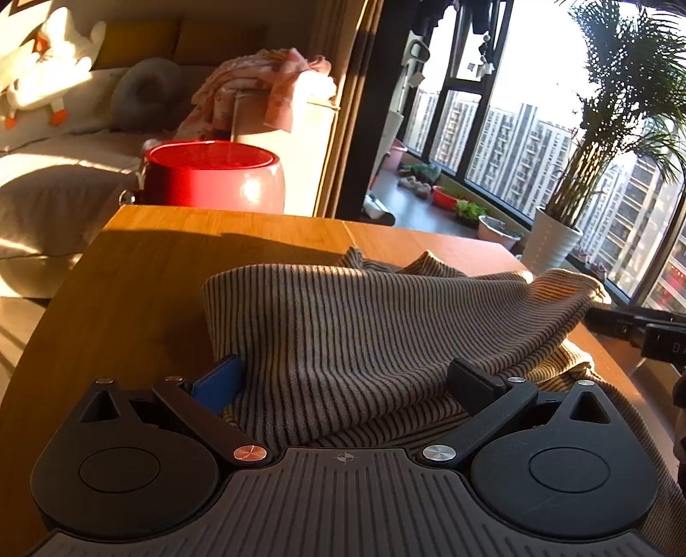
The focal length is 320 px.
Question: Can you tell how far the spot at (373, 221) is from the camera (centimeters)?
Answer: 175.1 centimeters

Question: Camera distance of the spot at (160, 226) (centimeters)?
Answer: 27.8 centimeters

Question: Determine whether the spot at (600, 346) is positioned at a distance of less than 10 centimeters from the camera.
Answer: no

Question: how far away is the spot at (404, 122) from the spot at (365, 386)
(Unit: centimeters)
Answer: 410.2 centimeters

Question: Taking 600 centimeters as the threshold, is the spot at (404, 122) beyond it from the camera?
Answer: no

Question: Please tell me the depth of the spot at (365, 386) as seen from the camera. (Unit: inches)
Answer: 5.4 inches

